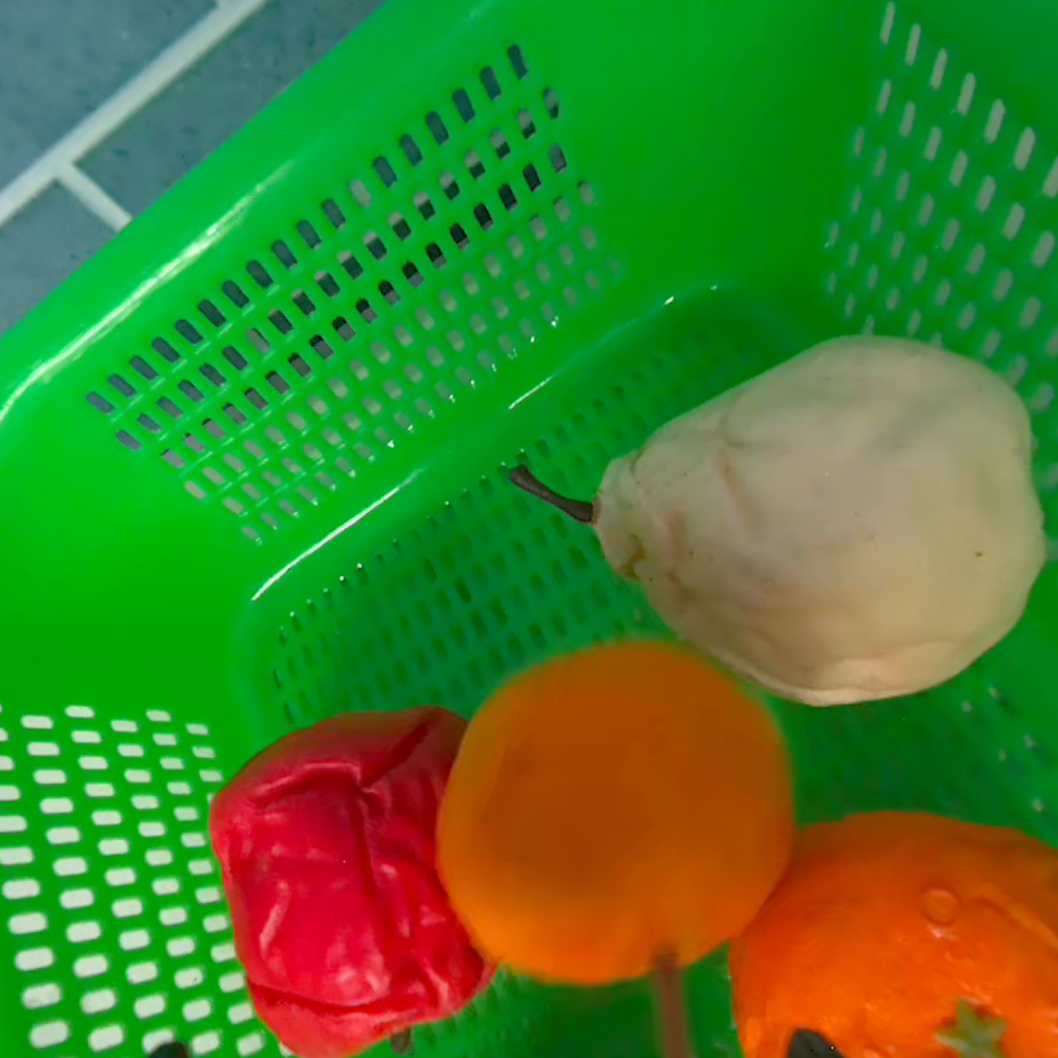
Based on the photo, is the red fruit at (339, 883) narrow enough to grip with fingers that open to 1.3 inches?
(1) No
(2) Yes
1
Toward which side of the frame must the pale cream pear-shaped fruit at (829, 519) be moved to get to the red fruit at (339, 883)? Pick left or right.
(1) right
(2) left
2
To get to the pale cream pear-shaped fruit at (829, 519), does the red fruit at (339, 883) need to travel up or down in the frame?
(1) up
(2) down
1
